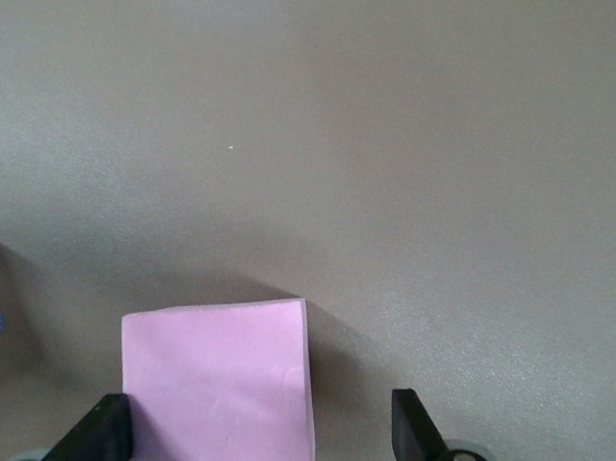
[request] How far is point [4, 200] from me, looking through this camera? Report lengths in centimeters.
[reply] Roughly 20.7cm.
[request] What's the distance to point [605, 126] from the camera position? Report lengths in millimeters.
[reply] Roughly 207mm.
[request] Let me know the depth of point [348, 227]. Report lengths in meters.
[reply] Roughly 0.202m.
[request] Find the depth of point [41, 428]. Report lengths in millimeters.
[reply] Roughly 190mm.
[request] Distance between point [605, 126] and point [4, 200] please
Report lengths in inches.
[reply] Roughly 11.2in.
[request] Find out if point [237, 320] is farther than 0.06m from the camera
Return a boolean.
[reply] True
